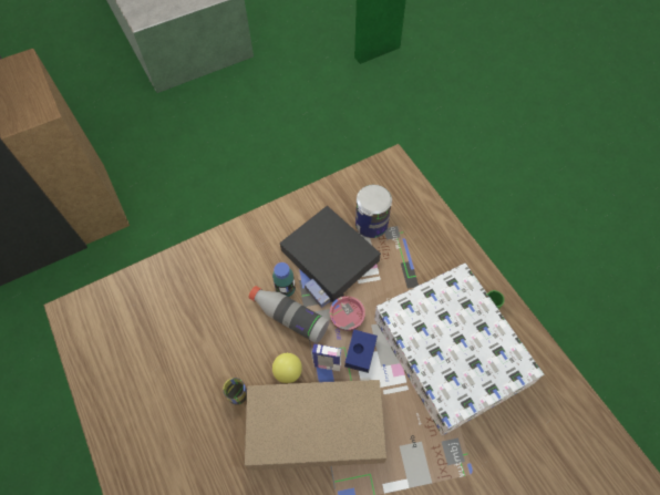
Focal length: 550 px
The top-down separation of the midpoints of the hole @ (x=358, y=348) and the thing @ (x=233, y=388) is 24.6 cm.
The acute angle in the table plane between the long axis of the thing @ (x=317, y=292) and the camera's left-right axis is 52 degrees.
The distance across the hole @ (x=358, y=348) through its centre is 2.1 cm.
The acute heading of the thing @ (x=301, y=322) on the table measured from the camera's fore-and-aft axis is 58 degrees.
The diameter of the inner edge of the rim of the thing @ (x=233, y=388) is 3.7 cm.
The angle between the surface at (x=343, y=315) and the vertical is 90 degrees.
